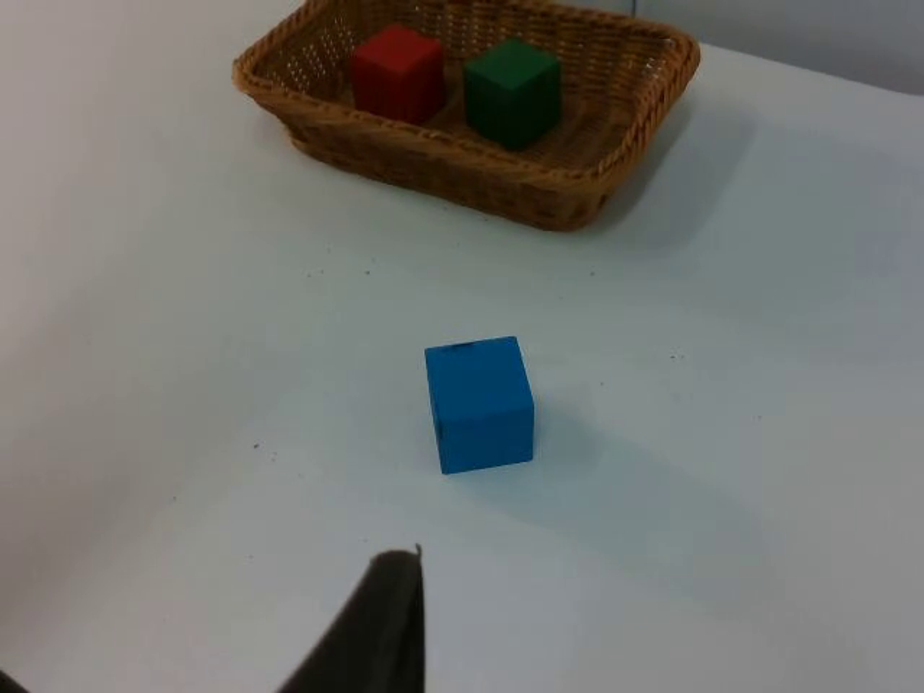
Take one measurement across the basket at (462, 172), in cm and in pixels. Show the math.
True size ≈ 27.5 cm
Edges: (251, 99), (662, 121)
Size in pixels = √((662 - 251)² + (121 - 99)²) = 412 px
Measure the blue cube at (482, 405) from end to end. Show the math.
True size ≈ 6.7 cm
Edges: (473, 342), (491, 467)
Size in pixels = √((491 - 473)² + (467 - 342)²) = 126 px
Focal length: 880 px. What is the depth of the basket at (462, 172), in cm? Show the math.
Depth = focal length × true size / size in pixels = 880 × 27.5 / 412 = 58.7 cm
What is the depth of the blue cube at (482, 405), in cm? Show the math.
Depth = focal length × true size / size in pixels = 880 × 6.7 / 126 = 46.8 cm
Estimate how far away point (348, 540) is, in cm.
44.4
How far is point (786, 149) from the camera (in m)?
0.636
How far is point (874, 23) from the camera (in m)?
0.682
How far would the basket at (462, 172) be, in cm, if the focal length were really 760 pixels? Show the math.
Depth = focal length × true size / size in pixels = 760 × 27.5 / 412 = 50.7 cm
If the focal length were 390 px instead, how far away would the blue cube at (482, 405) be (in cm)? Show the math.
Depth = focal length × true size / size in pixels = 390 × 6.7 / 126 = 20.7 cm
